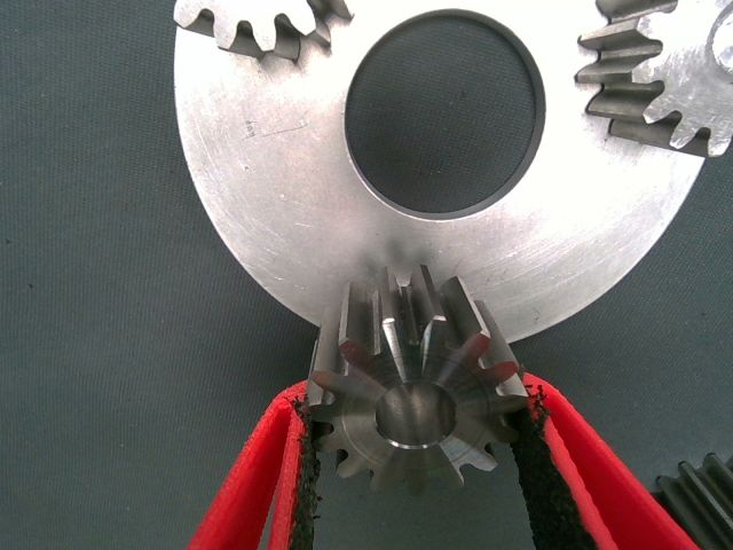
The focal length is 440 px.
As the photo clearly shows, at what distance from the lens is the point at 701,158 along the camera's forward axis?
11.2 centimetres

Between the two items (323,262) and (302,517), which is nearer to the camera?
(302,517)

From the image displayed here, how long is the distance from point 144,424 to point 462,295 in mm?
133

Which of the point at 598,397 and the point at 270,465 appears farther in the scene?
the point at 598,397

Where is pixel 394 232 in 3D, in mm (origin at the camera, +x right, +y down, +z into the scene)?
(6, -10, 122)

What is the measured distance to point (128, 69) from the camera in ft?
0.373

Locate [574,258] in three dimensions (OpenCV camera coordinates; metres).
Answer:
(0.057, -0.003, 0.124)

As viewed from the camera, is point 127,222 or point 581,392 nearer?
point 127,222

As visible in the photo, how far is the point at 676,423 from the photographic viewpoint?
157mm

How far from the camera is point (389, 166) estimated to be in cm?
12.1

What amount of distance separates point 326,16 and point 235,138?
0.037m

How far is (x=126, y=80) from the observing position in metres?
0.115

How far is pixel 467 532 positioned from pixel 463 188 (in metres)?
0.141

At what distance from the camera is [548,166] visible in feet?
0.376

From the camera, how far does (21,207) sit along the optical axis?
12.9 cm

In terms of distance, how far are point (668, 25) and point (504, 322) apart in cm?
8.1

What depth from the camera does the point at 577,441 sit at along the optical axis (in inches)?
2.81

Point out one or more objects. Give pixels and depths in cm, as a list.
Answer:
- larger gear (418, 395): 8.1 cm
- round silver plate (286, 207): 11.9 cm
